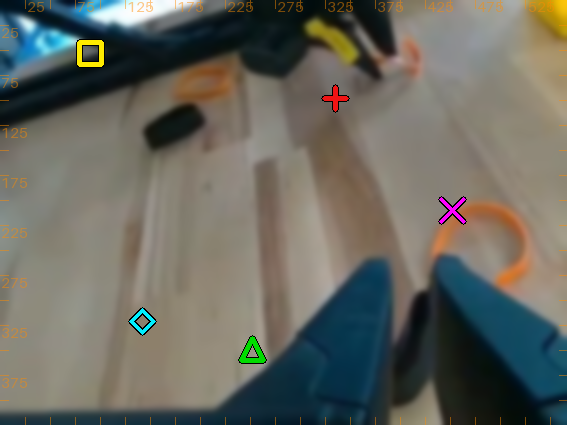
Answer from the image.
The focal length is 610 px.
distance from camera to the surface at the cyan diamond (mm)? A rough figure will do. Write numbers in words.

Three hundred ninety-three millimetres.

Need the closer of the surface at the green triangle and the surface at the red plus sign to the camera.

The surface at the green triangle.

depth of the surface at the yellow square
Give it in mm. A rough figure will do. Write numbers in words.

Seven hundred forty-eight millimetres.

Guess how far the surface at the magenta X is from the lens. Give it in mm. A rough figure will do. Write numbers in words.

Three hundred sixty-seven millimetres.

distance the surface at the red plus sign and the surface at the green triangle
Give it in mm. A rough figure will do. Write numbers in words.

Two hundred forty-eight millimetres.

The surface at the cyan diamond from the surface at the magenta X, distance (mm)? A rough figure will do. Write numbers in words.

Two hundred three millimetres.

